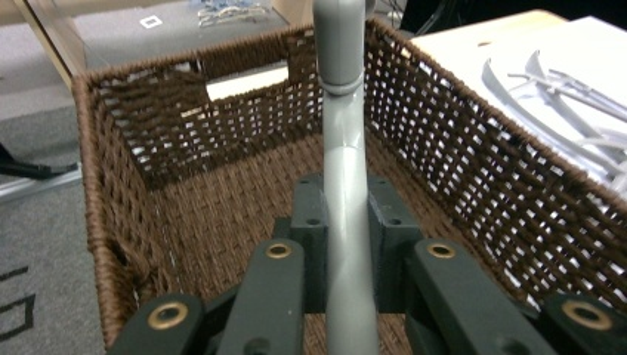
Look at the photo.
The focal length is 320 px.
lens-to-stem seen at (343, 193) distance	0.095 m.
distance between the stem seen at (343, 193) and the surface at (509, 240)	0.214 m.
distance from camera to the surface at (22, 172)	1.041 m.
